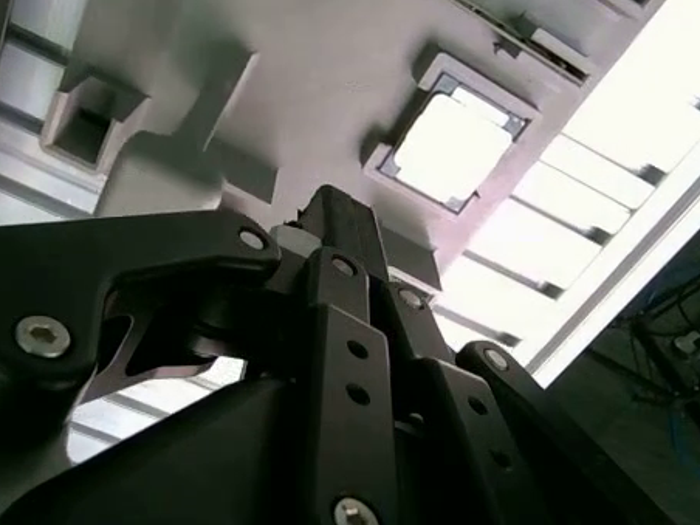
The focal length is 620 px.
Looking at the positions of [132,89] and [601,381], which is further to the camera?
[601,381]

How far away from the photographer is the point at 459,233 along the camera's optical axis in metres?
0.33

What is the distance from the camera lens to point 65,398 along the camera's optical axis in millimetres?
68

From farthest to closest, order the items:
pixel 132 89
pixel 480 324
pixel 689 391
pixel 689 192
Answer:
pixel 689 391 > pixel 480 324 > pixel 689 192 > pixel 132 89

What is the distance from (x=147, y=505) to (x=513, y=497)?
45 millimetres

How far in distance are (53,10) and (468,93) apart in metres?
0.19

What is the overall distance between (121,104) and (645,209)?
0.27 metres

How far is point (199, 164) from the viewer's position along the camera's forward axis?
0.539 feet

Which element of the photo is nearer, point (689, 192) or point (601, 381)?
point (689, 192)

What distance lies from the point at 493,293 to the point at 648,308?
3.649ft

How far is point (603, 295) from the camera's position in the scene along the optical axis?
36.0cm

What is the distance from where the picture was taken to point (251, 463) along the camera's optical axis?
2.82 inches

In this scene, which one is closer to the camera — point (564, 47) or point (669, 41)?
point (564, 47)

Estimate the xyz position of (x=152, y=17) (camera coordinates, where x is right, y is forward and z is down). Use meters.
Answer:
(-0.088, 0.266, -0.109)

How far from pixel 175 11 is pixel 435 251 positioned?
176 mm

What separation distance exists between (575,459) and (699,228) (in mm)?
281

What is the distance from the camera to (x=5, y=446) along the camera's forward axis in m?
0.07

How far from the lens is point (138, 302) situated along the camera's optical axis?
0.306ft

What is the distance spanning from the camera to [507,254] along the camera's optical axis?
345 millimetres

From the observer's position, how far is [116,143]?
259 mm

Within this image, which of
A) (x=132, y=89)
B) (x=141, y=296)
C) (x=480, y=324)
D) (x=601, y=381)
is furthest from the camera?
(x=601, y=381)

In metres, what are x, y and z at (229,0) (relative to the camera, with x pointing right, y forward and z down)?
(-0.053, 0.264, -0.114)

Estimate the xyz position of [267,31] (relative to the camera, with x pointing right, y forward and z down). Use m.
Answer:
(-0.037, 0.272, -0.103)
